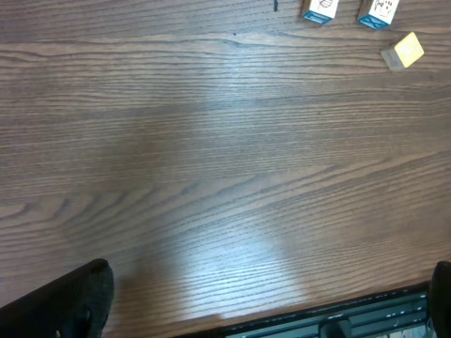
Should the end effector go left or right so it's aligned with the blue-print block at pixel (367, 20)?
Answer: The blue-print block at pixel (367, 20)? right.
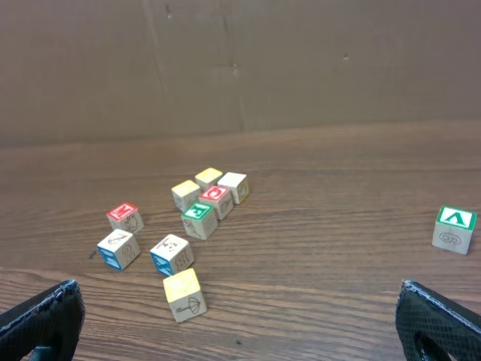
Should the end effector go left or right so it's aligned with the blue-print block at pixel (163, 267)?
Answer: The blue-print block at pixel (163, 267)? left.
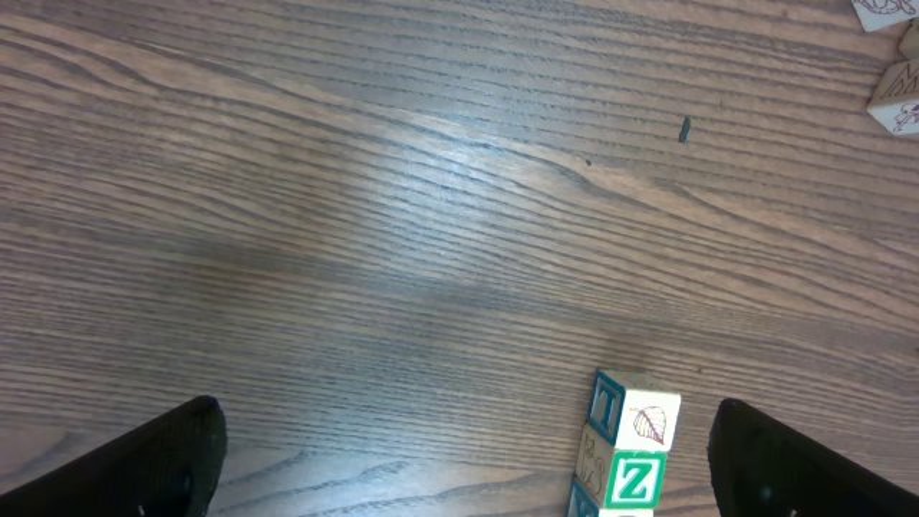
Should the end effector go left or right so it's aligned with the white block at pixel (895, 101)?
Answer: The white block at pixel (895, 101)? right.
